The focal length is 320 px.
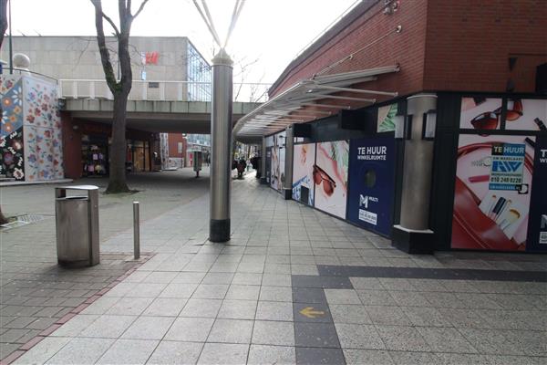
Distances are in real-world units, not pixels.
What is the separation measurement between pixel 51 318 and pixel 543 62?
315 inches

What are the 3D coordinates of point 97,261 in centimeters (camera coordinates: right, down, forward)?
(-270, 121, 485)

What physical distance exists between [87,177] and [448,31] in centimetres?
2166

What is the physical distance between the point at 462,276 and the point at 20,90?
1919 centimetres

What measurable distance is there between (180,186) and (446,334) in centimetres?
1614

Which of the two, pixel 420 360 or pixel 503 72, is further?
pixel 503 72

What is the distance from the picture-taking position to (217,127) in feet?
19.4

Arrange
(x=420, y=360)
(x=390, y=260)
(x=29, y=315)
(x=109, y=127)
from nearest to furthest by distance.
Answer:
(x=420, y=360) < (x=29, y=315) < (x=390, y=260) < (x=109, y=127)

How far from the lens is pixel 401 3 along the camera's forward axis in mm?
5992

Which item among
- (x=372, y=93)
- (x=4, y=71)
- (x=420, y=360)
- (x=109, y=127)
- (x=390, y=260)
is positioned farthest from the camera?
(x=109, y=127)

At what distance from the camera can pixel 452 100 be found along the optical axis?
550 centimetres

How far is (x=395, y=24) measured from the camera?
6180 mm

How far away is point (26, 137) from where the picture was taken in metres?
15.5

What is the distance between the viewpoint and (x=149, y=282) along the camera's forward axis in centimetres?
422

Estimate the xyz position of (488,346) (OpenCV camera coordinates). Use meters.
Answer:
(1.97, 1.50, 2.90)

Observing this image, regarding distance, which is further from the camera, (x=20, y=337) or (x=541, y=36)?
(x=541, y=36)

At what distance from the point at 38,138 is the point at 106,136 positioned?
6.60 m

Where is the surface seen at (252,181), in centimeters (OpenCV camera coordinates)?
(-147, -10, 2259)

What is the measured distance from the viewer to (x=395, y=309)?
3564 mm

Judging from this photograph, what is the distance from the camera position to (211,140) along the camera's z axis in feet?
19.6

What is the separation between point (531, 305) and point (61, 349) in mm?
4984

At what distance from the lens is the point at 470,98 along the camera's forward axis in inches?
216

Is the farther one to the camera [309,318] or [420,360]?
[309,318]
